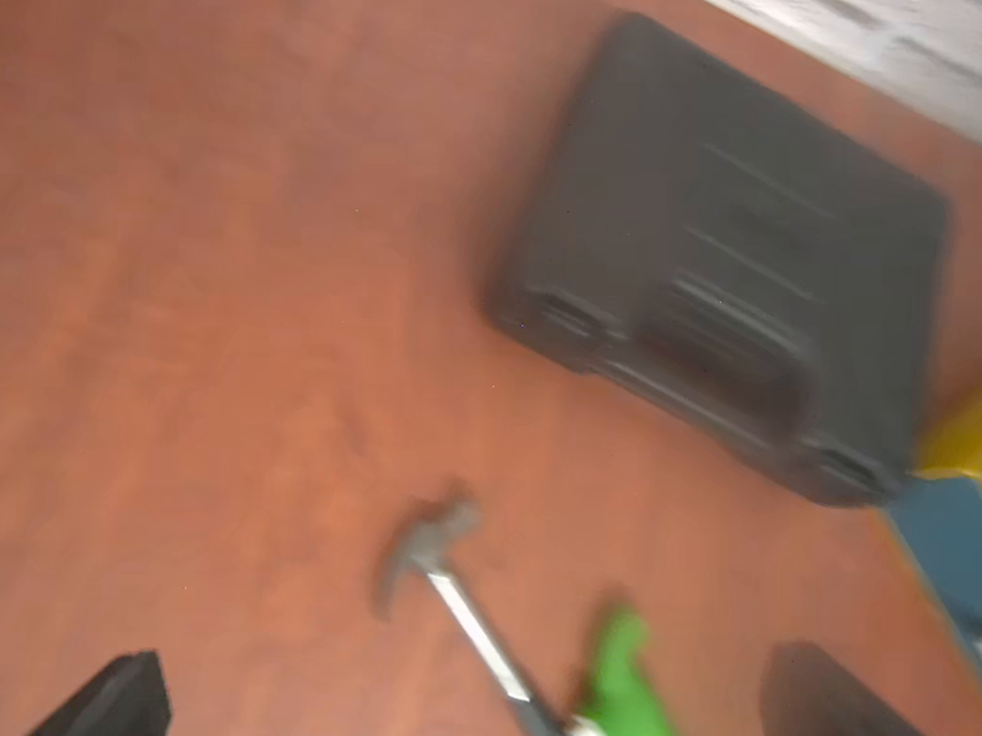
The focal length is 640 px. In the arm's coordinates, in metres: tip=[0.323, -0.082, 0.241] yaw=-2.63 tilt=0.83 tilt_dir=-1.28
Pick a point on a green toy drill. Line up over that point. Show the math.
Green toy drill: pixel (621, 727)
Going straight down, the gripper lands at: (359, 581)
Error right in the picture ≈ 0.127 m
Error up in the picture ≈ -0.063 m
Picture right, in the arm's axes = (cos(yaw), sin(yaw)) = (cos(-2.63), sin(-2.63)) = (-0.872, -0.490)
Picture up, in the arm's axes = (-sin(yaw), cos(yaw)) = (0.490, -0.872)
Move = error right * picture right + error up * picture up = 0.127 * (-0.872, -0.490) + (-0.063) * (0.490, -0.872) = (-0.142, -0.007) m
Target = tip + move = (0.323, -0.082) + (-0.142, -0.007) = (0.181, -0.089) m
Length of the move = sqrt((-0.142)^2 + (-0.007)^2) = 0.142 m
Already lined up (within 0.02 m)? 0.142 >= 0.02, so no
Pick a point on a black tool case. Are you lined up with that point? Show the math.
Black tool case: pixel (723, 258)
Going straight down, the gripper lands at: (359, 581)
Error right in the picture ≈ 0.178 m
Error up in the picture ≈ 0.148 m
Picture right, in the arm's axes = (cos(yaw), sin(yaw)) = (cos(-2.63), sin(-2.63)) = (-0.872, -0.490)
Picture up, in the arm's axes = (-sin(yaw), cos(yaw)) = (0.490, -0.872)
Move = error right * picture right + error up * picture up = 0.178 * (-0.872, -0.490) + 0.148 * (0.490, -0.872) = (-0.083, -0.216) m
Target = tip + move = (0.323, -0.082) + (-0.083, -0.216) = (0.240, -0.298) m
Length of the move = sqrt((-0.083)^2 + (-0.216)^2) = 0.231 m
Lined up (within 0.02 m)? 0.231 >= 0.02, so no
